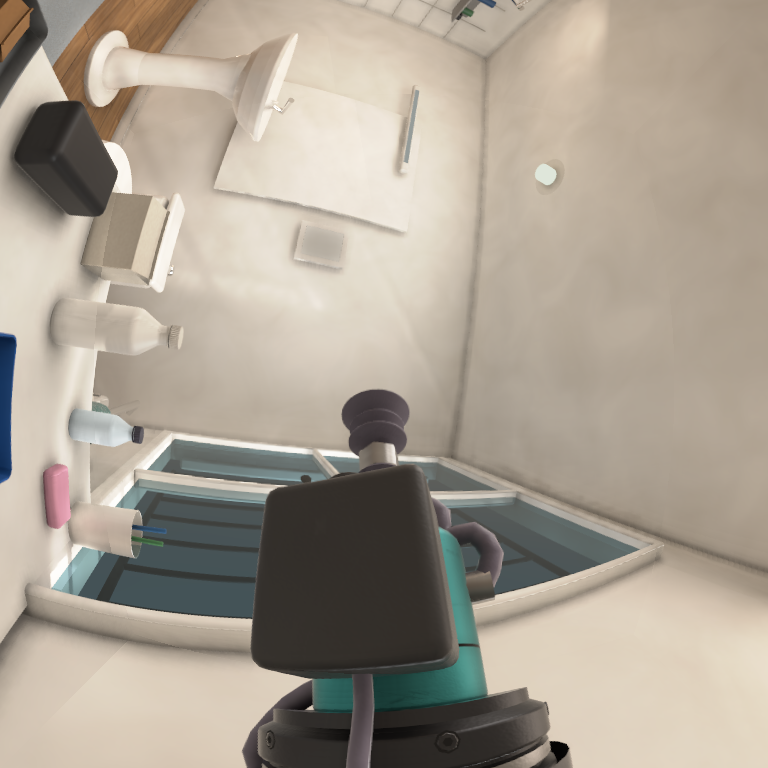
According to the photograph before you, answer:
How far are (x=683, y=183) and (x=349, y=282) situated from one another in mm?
1767

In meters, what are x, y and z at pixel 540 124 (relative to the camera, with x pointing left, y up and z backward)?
(-0.981, 1.626, -1.774)

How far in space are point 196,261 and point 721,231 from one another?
237.3 cm

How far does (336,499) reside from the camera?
0.206 feet

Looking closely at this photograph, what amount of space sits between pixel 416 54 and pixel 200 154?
1930 mm

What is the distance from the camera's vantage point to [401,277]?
2.166 m

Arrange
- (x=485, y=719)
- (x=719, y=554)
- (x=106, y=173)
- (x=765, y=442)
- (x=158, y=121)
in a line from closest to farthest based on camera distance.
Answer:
(x=485, y=719)
(x=106, y=173)
(x=765, y=442)
(x=719, y=554)
(x=158, y=121)

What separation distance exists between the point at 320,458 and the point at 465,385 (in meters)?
1.127

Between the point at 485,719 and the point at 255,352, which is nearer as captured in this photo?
the point at 485,719

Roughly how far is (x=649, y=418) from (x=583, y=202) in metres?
1.090

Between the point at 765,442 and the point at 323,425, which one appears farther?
the point at 323,425

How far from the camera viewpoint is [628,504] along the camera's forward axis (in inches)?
44.93

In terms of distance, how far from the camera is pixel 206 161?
5.546ft

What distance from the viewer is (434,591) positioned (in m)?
0.047

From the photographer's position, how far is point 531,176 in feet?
6.119

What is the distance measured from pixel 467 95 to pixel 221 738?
353.0 cm

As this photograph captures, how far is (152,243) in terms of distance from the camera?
0.506m

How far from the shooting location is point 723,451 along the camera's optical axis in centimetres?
82.1

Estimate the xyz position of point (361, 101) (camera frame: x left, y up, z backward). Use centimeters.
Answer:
(15.3, 192.4, -200.5)

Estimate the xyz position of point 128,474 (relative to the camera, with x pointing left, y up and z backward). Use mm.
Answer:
(721, -255, -850)

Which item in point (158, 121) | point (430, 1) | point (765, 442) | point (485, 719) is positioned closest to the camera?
point (485, 719)

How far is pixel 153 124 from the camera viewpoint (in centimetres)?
153.2

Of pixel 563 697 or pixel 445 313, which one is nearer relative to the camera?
pixel 563 697
